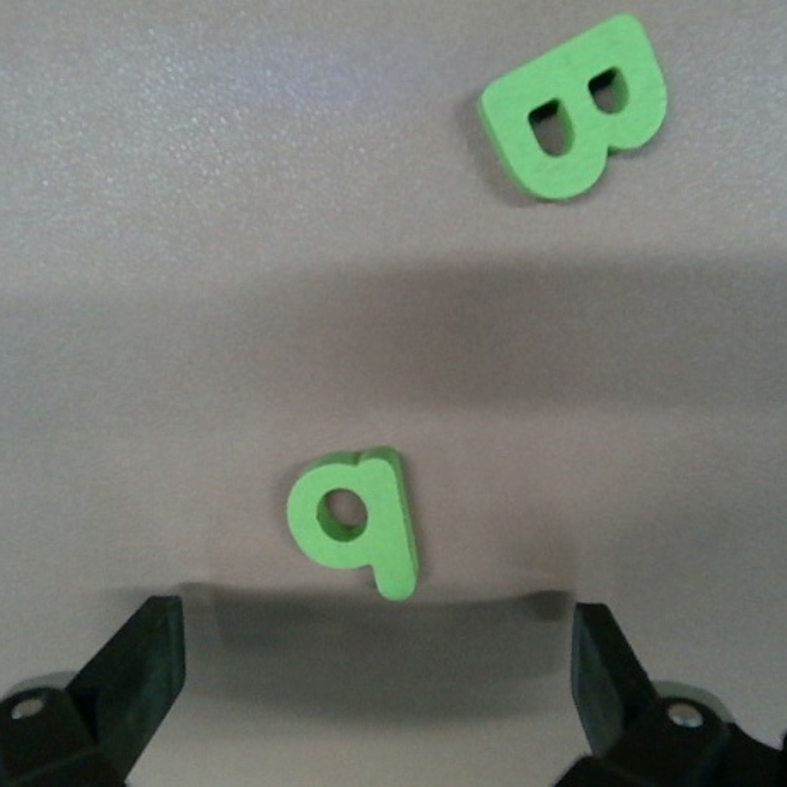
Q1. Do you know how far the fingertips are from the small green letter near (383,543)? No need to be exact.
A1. About 4 centimetres.

